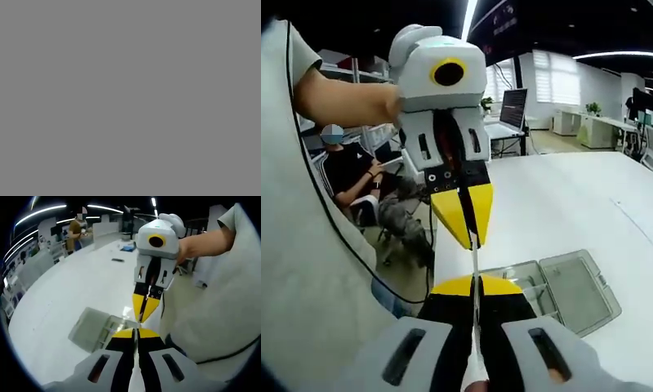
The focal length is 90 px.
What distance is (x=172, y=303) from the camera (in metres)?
1.466

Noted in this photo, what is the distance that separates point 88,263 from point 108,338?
66.7 centimetres

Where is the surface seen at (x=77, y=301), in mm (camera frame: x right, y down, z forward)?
(-289, 52, 373)

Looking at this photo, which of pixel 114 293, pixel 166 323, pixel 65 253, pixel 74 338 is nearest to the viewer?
pixel 74 338

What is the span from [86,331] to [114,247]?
112.2cm

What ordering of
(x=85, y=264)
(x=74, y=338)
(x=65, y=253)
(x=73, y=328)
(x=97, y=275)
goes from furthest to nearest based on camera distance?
(x=65, y=253) → (x=85, y=264) → (x=97, y=275) → (x=73, y=328) → (x=74, y=338)

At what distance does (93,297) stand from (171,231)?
421mm

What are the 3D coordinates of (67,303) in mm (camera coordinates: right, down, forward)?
(-348, 69, 350)

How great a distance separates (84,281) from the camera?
48.7cm

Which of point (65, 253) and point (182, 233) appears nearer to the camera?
point (182, 233)

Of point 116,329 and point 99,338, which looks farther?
point 116,329

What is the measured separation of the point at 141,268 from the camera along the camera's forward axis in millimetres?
161

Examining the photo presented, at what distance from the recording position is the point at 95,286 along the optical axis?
0.461 meters

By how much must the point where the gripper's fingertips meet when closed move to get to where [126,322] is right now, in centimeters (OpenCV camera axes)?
(-2.8, 6.4, 17.7)

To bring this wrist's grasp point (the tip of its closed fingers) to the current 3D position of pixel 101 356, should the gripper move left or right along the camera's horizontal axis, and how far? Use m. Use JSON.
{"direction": "left", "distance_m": 0.024}

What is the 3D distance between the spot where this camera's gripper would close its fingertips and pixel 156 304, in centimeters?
4.9

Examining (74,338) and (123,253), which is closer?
(74,338)

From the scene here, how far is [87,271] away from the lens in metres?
0.570

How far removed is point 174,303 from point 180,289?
52.1cm

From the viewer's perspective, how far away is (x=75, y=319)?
0.983 feet

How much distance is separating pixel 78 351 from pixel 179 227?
0.441 m

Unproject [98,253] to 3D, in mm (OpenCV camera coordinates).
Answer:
(-414, -420, 859)

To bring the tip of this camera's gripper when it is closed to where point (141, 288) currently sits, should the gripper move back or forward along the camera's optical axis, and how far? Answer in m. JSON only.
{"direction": "forward", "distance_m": 0.028}

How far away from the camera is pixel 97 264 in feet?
2.169

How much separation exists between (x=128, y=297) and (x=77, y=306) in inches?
10.36

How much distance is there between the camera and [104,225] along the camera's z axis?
93.5 cm

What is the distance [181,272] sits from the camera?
2364 millimetres
